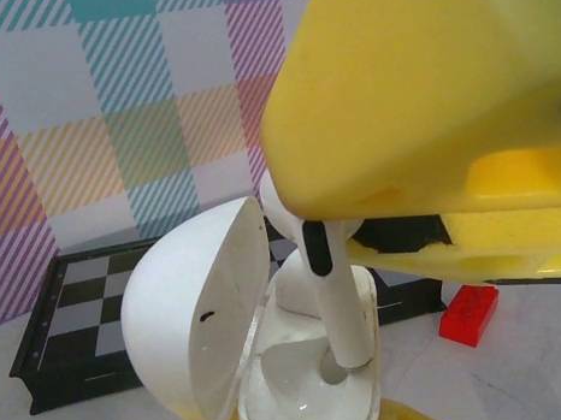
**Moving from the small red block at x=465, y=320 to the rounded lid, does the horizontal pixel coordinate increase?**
no

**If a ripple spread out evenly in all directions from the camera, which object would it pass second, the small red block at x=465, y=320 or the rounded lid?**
the small red block

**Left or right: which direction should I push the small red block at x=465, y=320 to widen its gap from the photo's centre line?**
right

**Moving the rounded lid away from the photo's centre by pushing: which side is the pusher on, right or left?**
right

